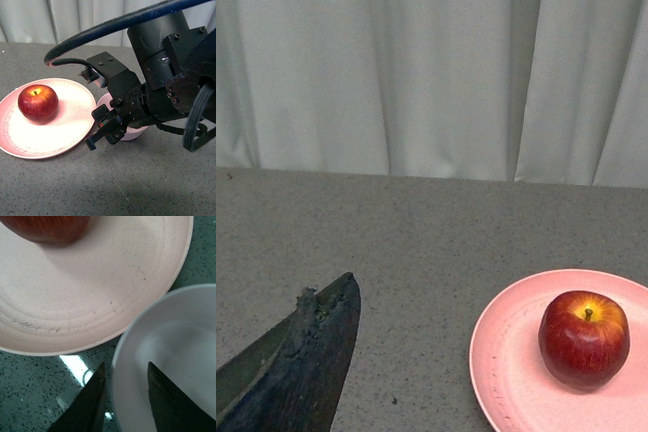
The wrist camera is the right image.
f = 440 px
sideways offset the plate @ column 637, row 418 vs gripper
11.1 centimeters right, roughly.
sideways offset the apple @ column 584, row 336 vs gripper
6.1 centimeters right, roughly.
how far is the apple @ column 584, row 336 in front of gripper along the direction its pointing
I'd say 17.2 centimeters.
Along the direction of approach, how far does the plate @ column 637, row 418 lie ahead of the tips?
Roughly 15.0 centimeters.
